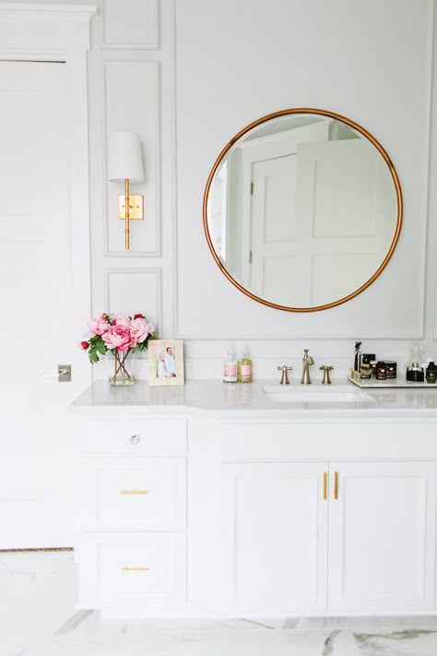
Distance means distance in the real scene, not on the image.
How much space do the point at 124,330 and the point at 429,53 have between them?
1.79 metres

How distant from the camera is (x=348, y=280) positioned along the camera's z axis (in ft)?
8.39

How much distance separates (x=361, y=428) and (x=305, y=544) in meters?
0.46

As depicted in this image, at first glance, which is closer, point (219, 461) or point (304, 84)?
point (219, 461)

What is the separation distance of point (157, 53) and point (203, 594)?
7.21 feet

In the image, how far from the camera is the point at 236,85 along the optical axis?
2.49 metres

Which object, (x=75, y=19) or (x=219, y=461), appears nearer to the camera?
(x=219, y=461)

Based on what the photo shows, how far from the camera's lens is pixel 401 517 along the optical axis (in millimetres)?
2045

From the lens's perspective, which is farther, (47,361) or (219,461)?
(47,361)

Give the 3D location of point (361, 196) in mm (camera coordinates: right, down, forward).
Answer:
(637, -581, 2535)

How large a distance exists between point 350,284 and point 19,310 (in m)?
1.50

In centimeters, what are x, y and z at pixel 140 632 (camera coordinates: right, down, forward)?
(-29, 112, 211)

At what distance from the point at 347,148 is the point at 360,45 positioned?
440 mm

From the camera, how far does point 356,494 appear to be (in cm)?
204

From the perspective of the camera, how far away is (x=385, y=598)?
2.06m

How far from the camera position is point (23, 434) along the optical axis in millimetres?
2643

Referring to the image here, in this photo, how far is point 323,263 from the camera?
2553mm

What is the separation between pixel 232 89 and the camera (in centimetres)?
249

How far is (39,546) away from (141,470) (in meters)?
0.96

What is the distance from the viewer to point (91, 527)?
81.1 inches

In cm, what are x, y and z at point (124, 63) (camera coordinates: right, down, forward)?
(-41, -114, 247)
